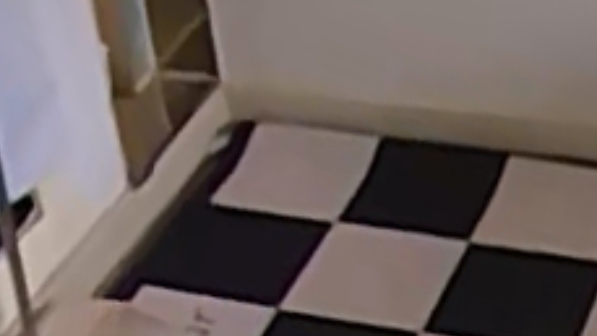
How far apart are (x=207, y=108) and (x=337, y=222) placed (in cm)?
41.3

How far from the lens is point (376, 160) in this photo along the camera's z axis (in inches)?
98.61

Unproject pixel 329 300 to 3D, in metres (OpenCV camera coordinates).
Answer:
(0.045, 0.189, 2.193)

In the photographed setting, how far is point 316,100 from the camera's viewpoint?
2.520 meters

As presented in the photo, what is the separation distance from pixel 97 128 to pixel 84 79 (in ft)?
0.313

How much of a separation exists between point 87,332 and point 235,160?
457 millimetres

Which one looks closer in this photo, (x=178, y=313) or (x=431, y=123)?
(x=178, y=313)

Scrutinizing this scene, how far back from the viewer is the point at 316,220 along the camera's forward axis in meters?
2.339

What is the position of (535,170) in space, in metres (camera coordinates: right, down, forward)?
(0.370, 0.004, 2.388)

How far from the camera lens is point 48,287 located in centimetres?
209.5

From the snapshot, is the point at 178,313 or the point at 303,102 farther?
the point at 303,102

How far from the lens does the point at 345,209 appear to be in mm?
2351

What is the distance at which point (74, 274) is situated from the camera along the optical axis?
2173 millimetres

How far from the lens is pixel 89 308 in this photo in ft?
7.113

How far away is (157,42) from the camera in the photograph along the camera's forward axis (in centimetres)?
257.6

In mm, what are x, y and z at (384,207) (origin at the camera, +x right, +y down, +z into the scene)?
(133, 61, 2388)

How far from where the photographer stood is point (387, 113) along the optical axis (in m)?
2.480

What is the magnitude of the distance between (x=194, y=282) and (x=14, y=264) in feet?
0.982

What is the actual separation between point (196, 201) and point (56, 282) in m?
0.341

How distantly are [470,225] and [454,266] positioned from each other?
19.6 centimetres
